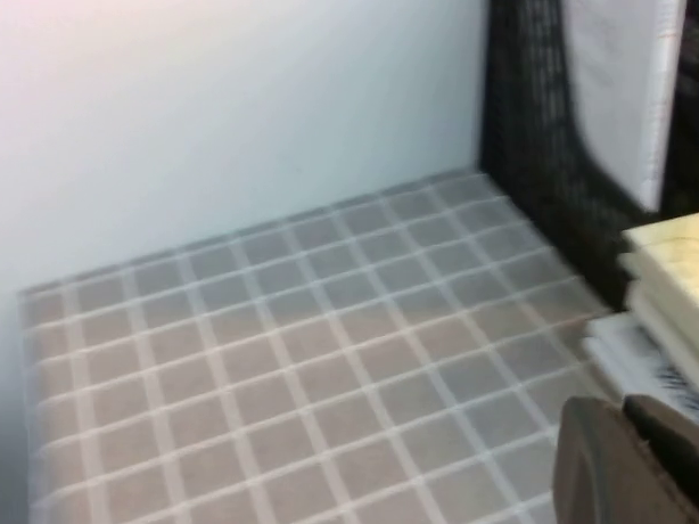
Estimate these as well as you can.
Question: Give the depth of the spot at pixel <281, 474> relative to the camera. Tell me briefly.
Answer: Close to 0.463 metres.

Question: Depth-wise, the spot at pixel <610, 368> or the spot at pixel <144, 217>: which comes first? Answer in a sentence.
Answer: Pretty sure it's the spot at pixel <610, 368>.

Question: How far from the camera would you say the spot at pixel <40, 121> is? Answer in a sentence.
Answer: The camera is 0.531 metres from the spot at pixel <40, 121>.

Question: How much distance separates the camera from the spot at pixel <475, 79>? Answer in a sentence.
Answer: It's 0.661 metres away.

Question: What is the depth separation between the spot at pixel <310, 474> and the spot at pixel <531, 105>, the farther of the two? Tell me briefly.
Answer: Something like 0.130 metres.

